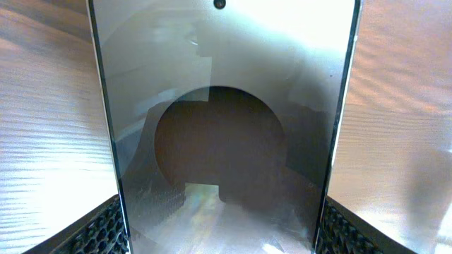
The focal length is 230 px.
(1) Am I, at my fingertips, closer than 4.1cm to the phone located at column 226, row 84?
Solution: no
